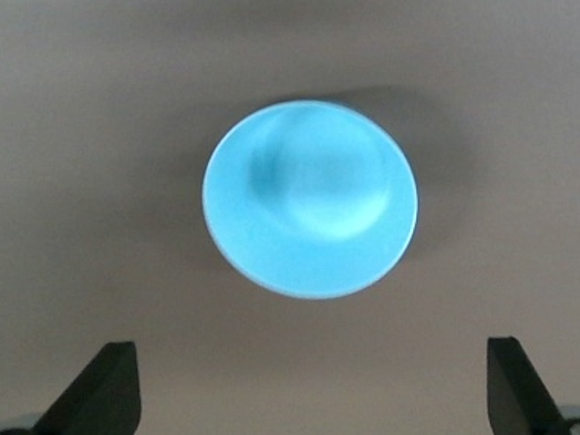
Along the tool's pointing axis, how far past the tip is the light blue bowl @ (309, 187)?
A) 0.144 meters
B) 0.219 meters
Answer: B
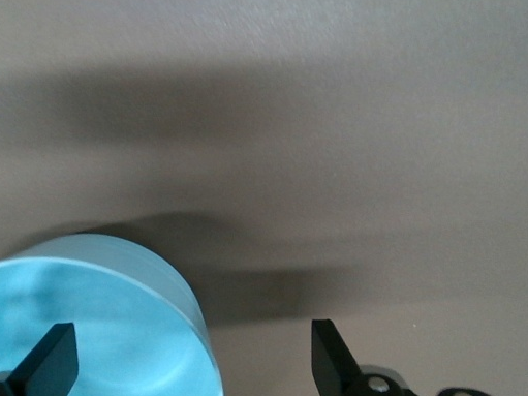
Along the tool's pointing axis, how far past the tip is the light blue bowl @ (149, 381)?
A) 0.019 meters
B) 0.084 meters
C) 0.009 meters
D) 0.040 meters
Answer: D
